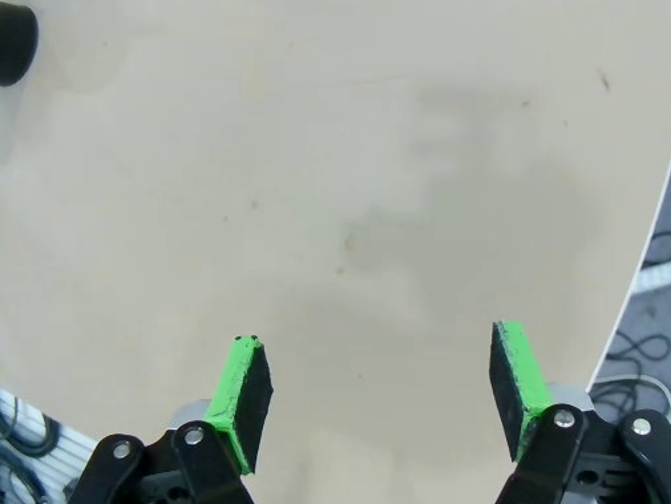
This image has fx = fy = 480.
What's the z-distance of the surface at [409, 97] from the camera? 32.4 centimetres.
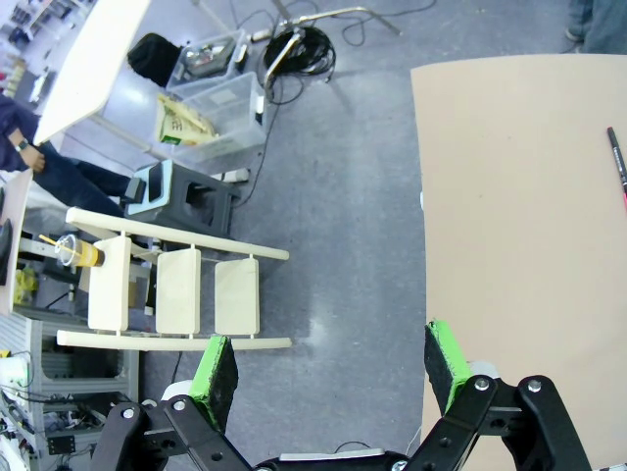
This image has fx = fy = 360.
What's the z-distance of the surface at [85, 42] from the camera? 123.6 centimetres.
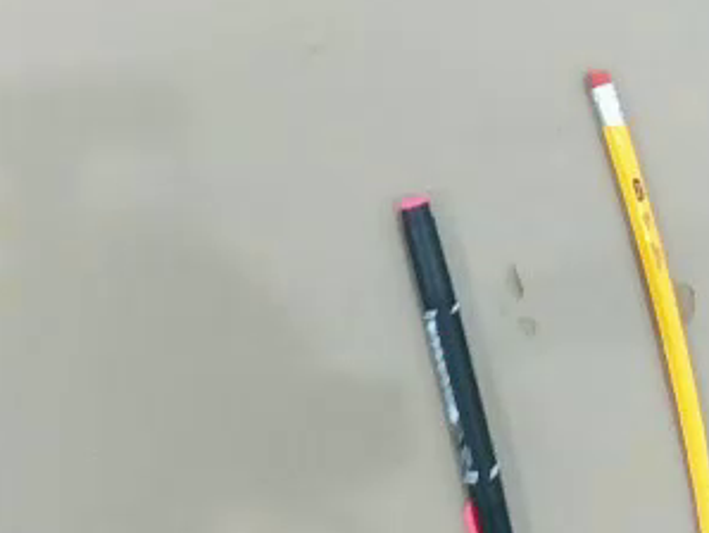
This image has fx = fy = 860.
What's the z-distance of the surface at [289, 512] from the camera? 26.2 centimetres.
